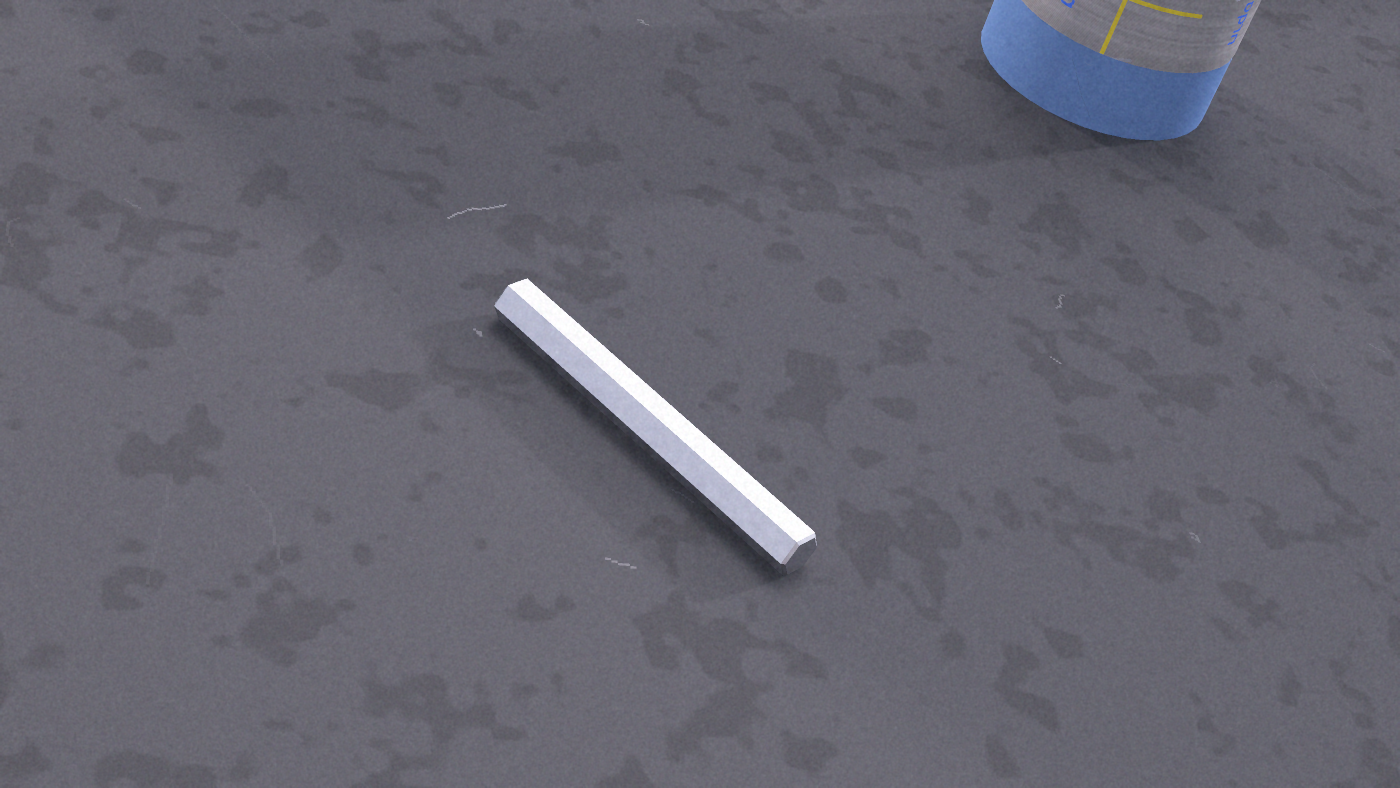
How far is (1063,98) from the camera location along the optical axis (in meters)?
0.40

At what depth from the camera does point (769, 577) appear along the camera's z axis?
28.3 cm

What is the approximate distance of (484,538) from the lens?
0.28m

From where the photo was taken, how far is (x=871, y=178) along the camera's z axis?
1.202 ft

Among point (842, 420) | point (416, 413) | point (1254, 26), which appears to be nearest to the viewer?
point (416, 413)

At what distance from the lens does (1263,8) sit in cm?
46.3

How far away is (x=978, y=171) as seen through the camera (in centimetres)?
37.8

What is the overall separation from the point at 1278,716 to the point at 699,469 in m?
0.08

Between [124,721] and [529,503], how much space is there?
64mm

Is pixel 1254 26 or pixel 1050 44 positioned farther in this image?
pixel 1254 26

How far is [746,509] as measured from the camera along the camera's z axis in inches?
11.19

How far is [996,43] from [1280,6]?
92 millimetres

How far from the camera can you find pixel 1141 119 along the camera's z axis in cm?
39.9

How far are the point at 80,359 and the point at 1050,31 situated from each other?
0.20m

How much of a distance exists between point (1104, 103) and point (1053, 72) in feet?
0.04

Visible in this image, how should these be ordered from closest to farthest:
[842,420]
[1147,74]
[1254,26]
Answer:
[842,420], [1147,74], [1254,26]

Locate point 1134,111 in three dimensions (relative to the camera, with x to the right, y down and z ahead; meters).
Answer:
(0.080, -0.052, 0.398)

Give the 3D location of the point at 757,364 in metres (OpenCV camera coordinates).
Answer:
(0.008, -0.004, 0.318)

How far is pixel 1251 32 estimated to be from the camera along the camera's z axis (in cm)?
45.2

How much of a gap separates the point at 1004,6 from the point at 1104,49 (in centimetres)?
2.4

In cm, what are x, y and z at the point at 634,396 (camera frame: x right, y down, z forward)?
(-0.9, 0.0, 29.4)

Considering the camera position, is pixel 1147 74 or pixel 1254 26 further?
pixel 1254 26

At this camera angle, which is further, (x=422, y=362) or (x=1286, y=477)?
(x=1286, y=477)
